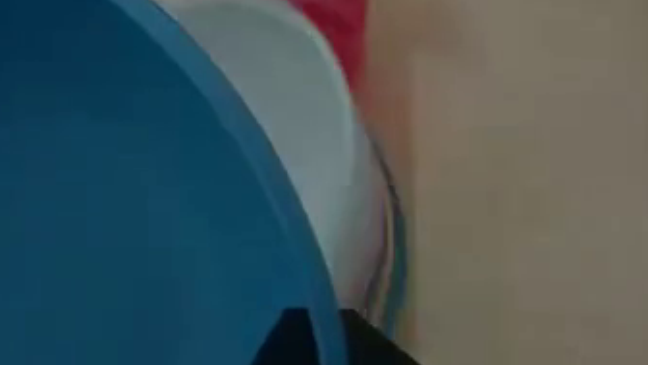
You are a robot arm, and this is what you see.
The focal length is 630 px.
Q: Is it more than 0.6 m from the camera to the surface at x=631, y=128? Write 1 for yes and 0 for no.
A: 0
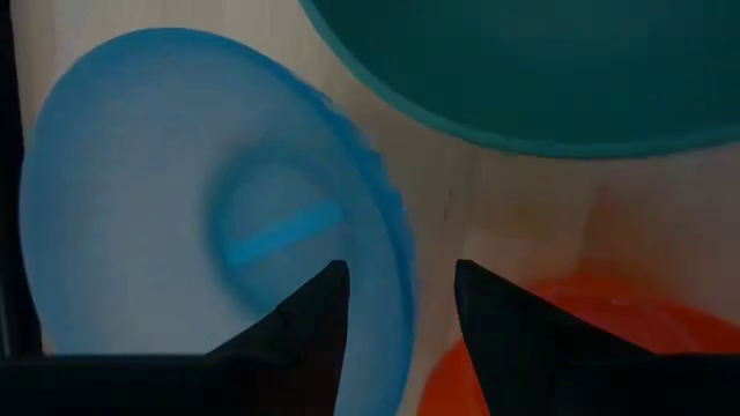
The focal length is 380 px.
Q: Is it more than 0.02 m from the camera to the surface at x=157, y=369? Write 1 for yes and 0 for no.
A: 1
